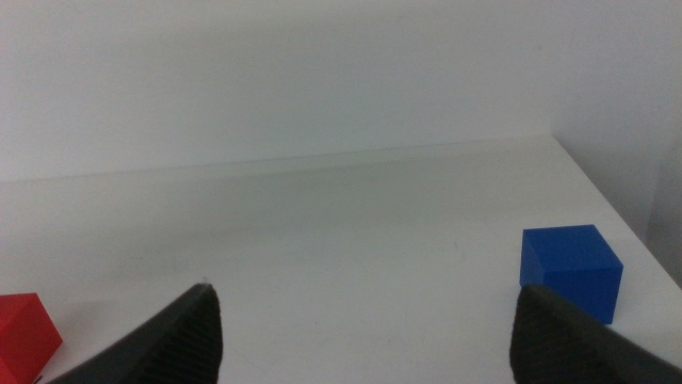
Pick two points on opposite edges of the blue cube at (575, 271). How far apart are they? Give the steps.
Physical span ≈ 6.5 cm
Edge pixels: (521, 266), (621, 276)
Span in pixels = √((621 − 521)² + (276 − 266)²) = 100 px
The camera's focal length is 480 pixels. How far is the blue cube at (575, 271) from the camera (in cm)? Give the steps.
Distance = focal length × physical span ÷ span in pixels = 480 × 6.5 ÷ 100 = 31.2 cm
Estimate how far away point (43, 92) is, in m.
0.63
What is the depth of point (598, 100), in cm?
60.9
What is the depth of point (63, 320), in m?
0.40
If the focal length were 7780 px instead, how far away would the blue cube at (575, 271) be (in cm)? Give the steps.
Distance = focal length × physical span ÷ span in pixels = 7780 × 6.5 ÷ 100 = 505.7 cm
